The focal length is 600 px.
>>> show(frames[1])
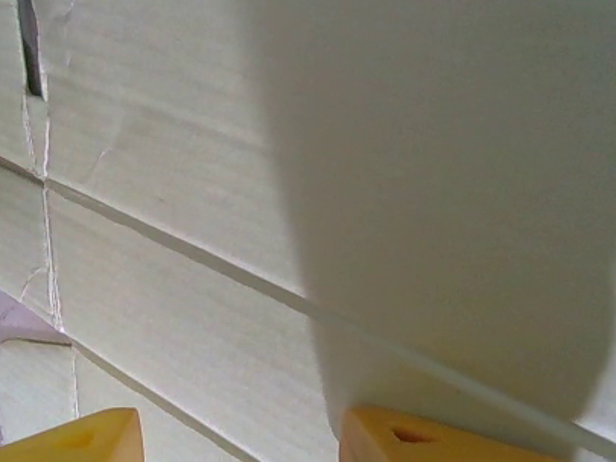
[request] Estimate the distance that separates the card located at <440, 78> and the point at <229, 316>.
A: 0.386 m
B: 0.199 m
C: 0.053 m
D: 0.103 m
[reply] C
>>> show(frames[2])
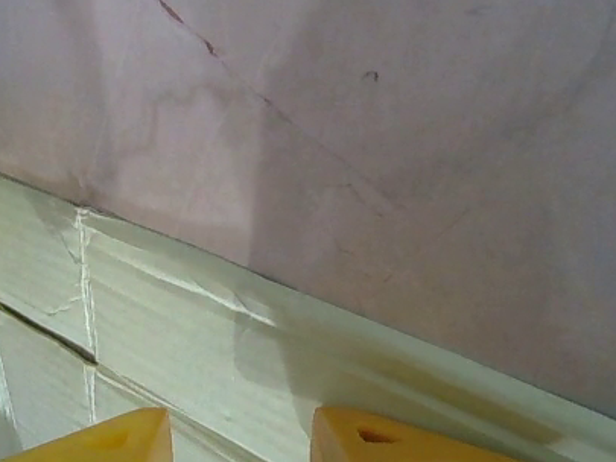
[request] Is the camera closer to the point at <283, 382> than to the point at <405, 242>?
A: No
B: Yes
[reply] A
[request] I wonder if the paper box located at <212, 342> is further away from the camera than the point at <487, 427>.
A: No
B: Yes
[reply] B
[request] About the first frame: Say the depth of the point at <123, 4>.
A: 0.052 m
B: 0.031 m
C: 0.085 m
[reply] C
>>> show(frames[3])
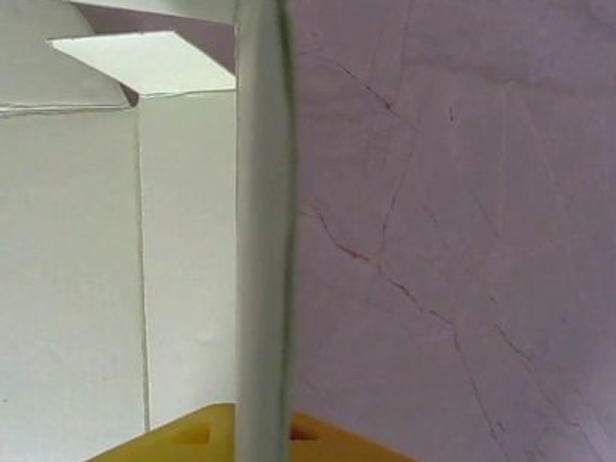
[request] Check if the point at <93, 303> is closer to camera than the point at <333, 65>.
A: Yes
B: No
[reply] A
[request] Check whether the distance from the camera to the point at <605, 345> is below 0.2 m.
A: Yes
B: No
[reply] B
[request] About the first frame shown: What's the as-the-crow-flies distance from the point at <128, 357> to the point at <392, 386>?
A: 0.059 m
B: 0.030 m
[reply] A
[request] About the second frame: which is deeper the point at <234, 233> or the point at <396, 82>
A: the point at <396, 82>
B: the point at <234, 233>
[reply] B
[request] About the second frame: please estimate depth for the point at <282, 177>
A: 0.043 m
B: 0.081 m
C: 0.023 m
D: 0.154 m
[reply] B
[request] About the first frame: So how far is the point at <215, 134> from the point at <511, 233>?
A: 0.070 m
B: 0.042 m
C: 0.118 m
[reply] B
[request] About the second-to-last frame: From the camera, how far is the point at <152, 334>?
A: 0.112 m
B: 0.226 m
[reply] A
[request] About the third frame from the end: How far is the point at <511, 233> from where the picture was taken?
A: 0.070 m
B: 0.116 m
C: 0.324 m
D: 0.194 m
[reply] A
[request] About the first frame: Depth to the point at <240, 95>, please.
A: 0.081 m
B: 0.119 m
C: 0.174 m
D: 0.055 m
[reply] A
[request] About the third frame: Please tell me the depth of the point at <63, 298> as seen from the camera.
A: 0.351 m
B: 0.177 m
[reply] B
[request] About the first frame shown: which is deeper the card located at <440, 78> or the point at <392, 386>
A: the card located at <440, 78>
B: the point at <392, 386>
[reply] B
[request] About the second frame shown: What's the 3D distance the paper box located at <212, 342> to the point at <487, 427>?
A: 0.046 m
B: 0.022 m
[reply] A
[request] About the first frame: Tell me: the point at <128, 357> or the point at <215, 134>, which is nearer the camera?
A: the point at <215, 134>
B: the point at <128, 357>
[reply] A
